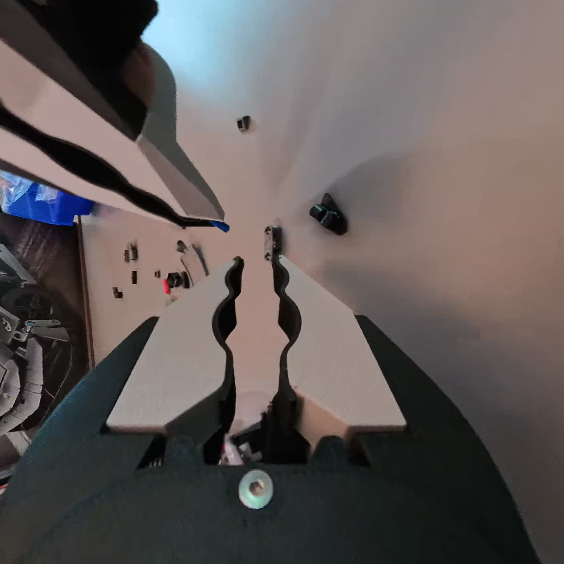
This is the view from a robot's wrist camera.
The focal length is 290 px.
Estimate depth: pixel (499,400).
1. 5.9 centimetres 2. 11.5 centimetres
2
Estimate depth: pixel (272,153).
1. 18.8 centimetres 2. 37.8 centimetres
1
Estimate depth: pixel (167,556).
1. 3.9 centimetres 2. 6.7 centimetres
1
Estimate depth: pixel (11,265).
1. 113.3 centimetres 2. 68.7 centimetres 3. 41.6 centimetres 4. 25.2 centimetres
3
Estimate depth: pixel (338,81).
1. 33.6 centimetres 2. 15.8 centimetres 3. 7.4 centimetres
2
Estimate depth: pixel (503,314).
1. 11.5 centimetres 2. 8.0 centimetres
1
